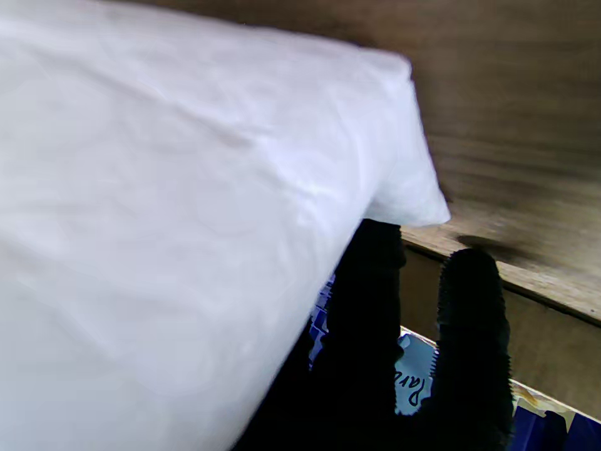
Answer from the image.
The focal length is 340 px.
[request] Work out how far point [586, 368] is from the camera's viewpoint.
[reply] Approximately 0.122 m.
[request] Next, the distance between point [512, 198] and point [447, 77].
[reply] Approximately 0.038 m.
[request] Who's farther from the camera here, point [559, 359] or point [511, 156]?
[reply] Point [559, 359].
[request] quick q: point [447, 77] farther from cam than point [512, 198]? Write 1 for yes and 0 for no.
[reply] 0
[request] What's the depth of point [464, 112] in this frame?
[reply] Approximately 0.059 m.
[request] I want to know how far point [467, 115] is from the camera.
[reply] Approximately 0.060 m.
